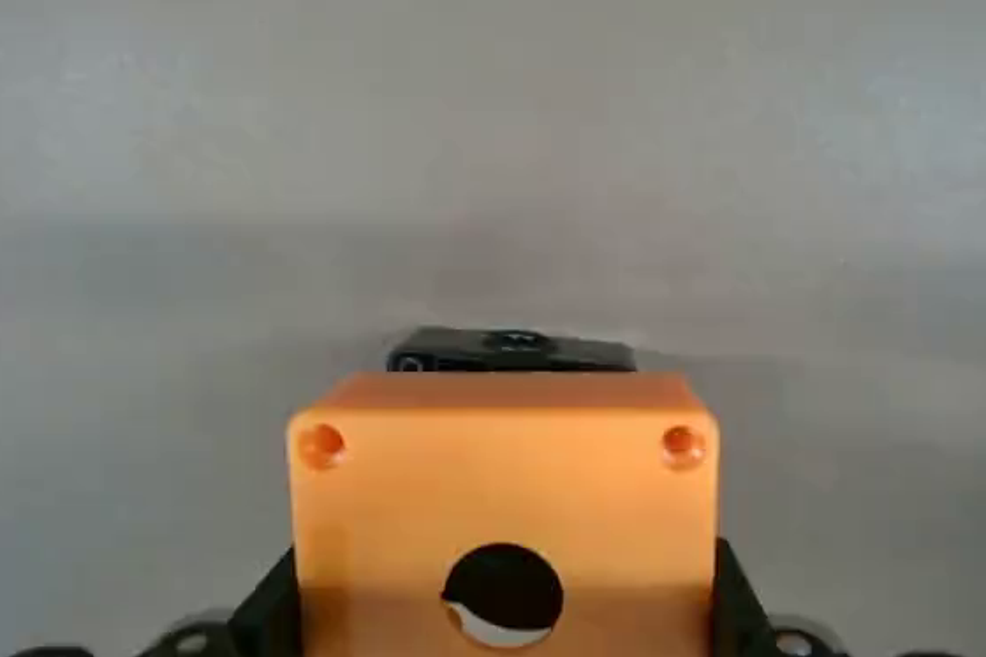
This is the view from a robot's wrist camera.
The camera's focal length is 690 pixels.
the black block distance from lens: 19.5 cm
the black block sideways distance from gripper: left 0.5 cm
